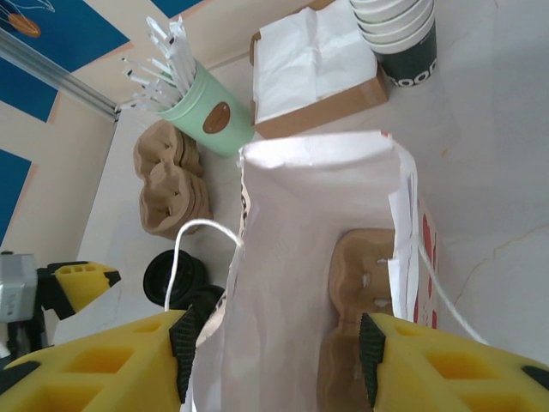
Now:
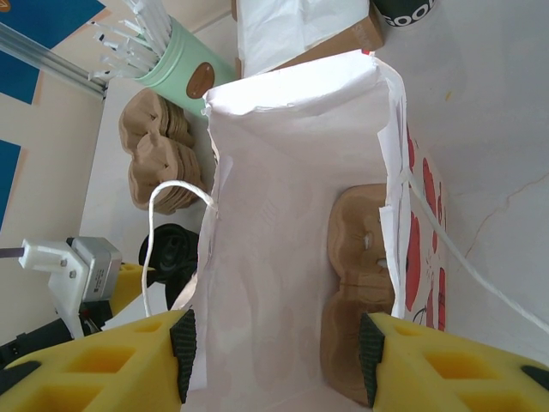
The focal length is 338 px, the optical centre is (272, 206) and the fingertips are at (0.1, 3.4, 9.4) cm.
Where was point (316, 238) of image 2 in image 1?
[319, 275]
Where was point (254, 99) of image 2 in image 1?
[283, 156]
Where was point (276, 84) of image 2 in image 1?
[304, 148]
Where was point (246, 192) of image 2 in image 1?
[265, 233]
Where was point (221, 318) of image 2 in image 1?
[235, 346]
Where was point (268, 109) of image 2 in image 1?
[295, 165]
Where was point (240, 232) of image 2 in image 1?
[257, 268]
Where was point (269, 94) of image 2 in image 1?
[297, 154]
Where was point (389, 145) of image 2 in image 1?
[398, 207]
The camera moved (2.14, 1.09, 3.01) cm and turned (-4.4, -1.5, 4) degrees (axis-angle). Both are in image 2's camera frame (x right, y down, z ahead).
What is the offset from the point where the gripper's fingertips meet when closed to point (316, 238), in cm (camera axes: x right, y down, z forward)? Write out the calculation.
Same point in image 1: (319, 275)
Lens distortion: small
Without the rotation = (319, 275) rotated by (4.4, 1.5, -4) degrees = (331, 245)
Shift in x = 331 - 316 = 15 px
Pixels from centre = 331 - 272 = 59 px
Depth = (focal length * move right - pixels from centre * move ahead) / shift = (338 * 2.14 - 59 * 3.01) / 15 = (723.32 - 177.59) / 15 = 545.73 / 15 = 36.4 cm
Right of the camera = (x - centre x) * depth / focal length = (316 - 272) * 36.4 / 338 = 4.7 cm
Down from the camera = (y - centre y) * depth / focal length = (238 - 206) * 36.4 / 338 = 3.4 cm
Offset = (right, down, depth) - fingertips = (4.7, 3.4, 36.4) - (0.1, 3.4, 9.4) = (4.6, 0.0, 27.0) cm
Between the fingers? no
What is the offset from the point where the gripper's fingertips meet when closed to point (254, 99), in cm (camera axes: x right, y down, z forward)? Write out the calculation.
Same point in image 1: (283, 156)
Lens distortion: small
Without the rotation = (283, 156) rotated by (4.4, 1.5, -4) degrees = (288, 128)
Shift in x = 288 - 254 = 34 px
Pixels from centre = 288 - 272 = 16 px
Depth = (focal length * move right - pixels from centre * move ahead) / shift = (338 * 2.14 - 16 * 3.01) / 34 = (723.32 - 48.16) / 34 = 675.16 / 34 = 19.9 cm
Right of the camera = (x - centre x) * depth / focal length = (254 - 272) * 19.9 / 338 = -1.1 cm
Down from the camera = (y - centre y) * depth / focal length = (99 - 206) * 19.9 / 338 = -6.3 cm
Offset = (right, down, depth) - fingertips = (-1.1, -6.3, 19.9) - (0.1, 3.4, 9.4) = (-1.2, -9.7, 10.5) cm
Between the fingers? no
